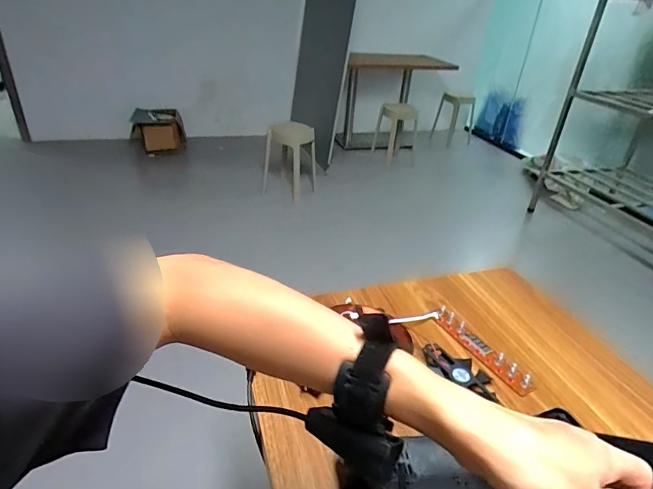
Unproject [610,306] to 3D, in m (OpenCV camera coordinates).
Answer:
(1.344, 0.294, 2.030)

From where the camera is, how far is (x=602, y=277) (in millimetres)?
2070

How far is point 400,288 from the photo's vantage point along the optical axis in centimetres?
86.6

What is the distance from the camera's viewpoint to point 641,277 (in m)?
2.030

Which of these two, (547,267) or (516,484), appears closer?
(516,484)

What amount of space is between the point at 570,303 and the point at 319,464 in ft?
6.590

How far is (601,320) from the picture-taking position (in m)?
2.036

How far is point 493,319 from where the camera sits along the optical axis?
0.758m

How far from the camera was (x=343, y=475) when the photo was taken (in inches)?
20.18

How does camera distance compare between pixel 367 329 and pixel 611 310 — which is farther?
pixel 611 310

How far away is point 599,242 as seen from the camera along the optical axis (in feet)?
7.124

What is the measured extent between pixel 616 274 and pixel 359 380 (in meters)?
2.254

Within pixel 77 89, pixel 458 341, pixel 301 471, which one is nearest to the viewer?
pixel 301 471

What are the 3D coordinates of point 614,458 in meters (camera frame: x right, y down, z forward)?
(0.186, 0.139, 0.277)

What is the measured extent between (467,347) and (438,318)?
0.244 ft

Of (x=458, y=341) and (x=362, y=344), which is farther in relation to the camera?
(x=458, y=341)

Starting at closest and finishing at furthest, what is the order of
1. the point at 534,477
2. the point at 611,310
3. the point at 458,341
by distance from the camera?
1. the point at 534,477
2. the point at 458,341
3. the point at 611,310

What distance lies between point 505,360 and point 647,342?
1731mm

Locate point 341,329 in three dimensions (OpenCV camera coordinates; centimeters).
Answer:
(1.0, 5.9, 29.9)

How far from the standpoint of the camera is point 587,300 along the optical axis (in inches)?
81.73

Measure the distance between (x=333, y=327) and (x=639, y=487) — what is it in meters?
0.231

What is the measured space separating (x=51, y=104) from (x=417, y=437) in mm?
866

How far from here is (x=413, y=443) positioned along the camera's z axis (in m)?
0.523
